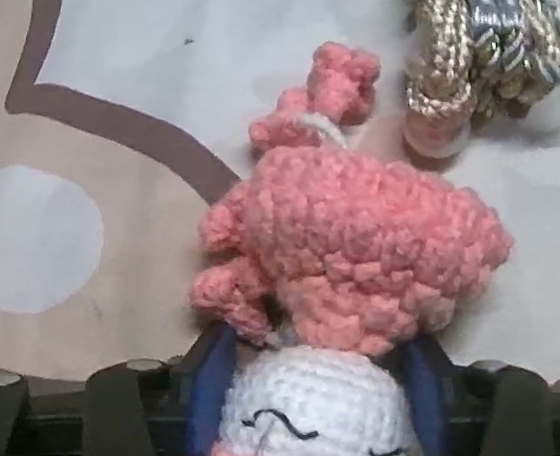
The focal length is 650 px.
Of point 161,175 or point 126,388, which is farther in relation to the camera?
point 161,175

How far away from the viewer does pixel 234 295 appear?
0.520 feet

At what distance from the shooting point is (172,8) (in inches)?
8.02

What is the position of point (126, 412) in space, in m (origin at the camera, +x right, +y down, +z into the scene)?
(-0.022, 0.026, 0.087)

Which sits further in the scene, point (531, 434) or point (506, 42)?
point (506, 42)

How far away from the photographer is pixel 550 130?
174mm

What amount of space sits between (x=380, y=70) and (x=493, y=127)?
3.7 centimetres

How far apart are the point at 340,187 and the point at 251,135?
5.1cm

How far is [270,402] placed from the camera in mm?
115

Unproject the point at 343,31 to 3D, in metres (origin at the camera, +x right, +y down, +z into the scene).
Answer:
(0.019, -0.060, 0.191)

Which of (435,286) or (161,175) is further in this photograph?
(161,175)

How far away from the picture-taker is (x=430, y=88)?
162mm

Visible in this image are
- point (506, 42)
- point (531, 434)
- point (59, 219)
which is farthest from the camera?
point (59, 219)

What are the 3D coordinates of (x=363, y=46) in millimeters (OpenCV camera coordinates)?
(25, -55, 188)

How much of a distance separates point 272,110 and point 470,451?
12.1 centimetres

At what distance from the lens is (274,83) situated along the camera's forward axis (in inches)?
7.48

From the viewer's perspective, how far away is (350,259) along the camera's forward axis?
13.3 cm

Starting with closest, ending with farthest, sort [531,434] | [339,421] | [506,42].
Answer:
[531,434] < [339,421] < [506,42]

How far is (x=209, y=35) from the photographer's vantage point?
7.82 inches

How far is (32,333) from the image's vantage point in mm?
185

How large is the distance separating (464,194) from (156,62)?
0.365ft

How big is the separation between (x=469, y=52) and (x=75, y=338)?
0.449ft
